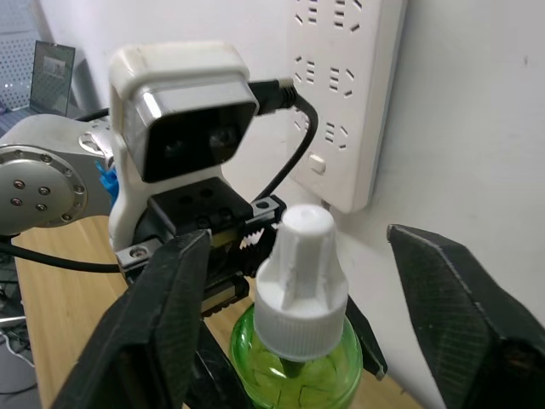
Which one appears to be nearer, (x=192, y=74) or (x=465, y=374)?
(x=465, y=374)

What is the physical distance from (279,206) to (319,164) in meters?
0.135

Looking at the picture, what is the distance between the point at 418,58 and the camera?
8.84 inches

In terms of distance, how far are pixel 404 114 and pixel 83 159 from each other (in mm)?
223

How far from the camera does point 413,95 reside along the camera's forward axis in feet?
0.783

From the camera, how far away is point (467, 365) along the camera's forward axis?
0.066m

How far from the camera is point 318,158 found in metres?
0.289

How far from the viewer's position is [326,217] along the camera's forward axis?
0.096 metres

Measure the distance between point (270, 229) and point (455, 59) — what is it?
0.534 feet

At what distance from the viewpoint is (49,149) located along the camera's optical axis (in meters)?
0.194

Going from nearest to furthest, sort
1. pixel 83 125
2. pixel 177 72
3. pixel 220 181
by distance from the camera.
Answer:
pixel 177 72
pixel 220 181
pixel 83 125

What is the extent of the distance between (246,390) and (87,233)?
1.806 ft

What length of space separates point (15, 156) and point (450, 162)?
0.926 ft

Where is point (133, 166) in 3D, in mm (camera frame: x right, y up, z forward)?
(-57, 15, 136)

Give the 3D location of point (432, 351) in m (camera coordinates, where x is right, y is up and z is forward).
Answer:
(0.037, -0.035, 0.077)

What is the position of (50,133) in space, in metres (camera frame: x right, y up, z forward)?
(-0.140, 0.043, 0.206)

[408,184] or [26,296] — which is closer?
[408,184]

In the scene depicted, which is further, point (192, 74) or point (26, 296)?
point (26, 296)

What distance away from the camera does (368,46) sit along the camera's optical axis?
21.4 centimetres

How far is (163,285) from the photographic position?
2.69 inches

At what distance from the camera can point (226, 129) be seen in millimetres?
125

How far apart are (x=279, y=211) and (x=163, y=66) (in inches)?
3.34

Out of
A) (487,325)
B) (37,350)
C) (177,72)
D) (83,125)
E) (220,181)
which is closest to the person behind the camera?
(487,325)
